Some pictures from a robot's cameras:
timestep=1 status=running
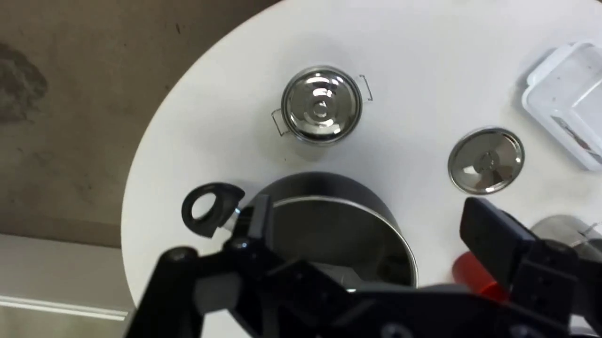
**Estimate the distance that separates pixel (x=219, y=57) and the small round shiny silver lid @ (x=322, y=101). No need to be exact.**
158 mm

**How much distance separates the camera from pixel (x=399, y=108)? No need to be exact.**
457 mm

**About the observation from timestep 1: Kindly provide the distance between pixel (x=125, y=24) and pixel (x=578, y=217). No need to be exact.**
1358 mm

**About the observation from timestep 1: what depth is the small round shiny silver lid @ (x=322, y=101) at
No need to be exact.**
411 mm

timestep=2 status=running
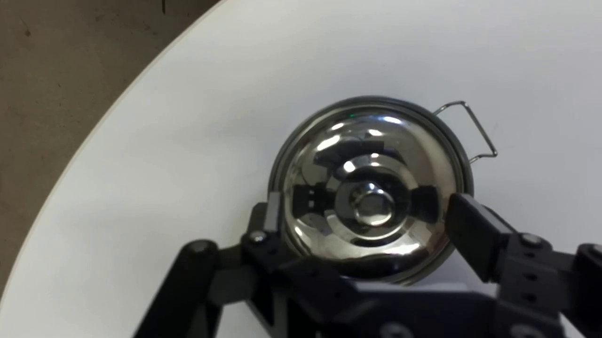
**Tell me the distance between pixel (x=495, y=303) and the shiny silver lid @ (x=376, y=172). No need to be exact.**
88 mm

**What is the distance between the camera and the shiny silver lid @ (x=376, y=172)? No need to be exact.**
172 mm

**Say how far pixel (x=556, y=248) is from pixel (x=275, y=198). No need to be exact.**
177 mm

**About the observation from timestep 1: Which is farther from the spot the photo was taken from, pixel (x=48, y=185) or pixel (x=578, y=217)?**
pixel (x=48, y=185)

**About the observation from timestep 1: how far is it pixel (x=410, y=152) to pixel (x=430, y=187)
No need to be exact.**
61 mm

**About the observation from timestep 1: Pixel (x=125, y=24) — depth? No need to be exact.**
1199 mm

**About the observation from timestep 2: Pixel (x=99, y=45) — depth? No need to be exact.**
1000 mm

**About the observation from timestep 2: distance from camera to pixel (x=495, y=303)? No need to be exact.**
93 mm

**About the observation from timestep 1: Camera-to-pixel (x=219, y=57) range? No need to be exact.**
460 mm

